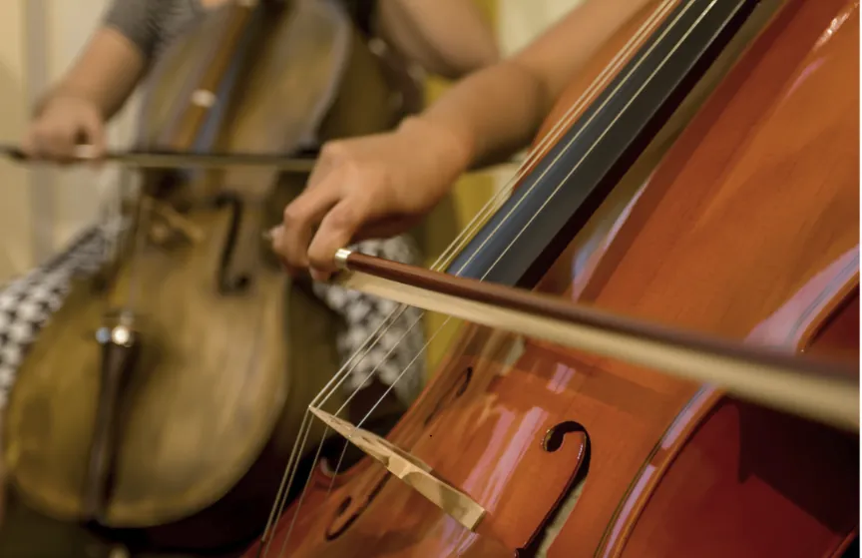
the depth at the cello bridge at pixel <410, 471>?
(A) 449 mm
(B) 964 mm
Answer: (A) 449 mm
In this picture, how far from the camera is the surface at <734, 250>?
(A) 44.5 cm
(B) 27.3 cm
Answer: (A) 44.5 cm
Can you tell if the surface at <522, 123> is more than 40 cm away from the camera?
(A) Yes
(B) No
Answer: (A) Yes
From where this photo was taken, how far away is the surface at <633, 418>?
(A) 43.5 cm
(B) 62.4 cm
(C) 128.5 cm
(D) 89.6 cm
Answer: (A) 43.5 cm
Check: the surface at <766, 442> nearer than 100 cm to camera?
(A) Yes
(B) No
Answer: (A) Yes
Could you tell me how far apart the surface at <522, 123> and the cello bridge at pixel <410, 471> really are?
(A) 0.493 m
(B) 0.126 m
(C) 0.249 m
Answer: (C) 0.249 m
